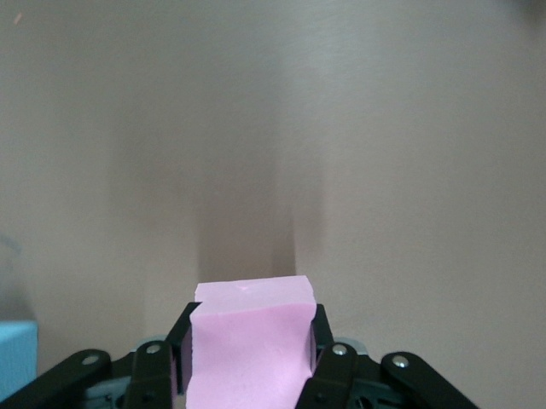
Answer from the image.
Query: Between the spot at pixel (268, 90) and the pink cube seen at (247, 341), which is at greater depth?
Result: spot at pixel (268, 90)
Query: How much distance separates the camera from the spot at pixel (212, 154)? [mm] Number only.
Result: 228
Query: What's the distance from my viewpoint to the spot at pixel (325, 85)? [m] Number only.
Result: 0.232
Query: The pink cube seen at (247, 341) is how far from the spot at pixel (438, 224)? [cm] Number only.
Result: 15.8
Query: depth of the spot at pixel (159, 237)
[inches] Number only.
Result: 8.9
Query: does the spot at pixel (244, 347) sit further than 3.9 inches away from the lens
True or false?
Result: true
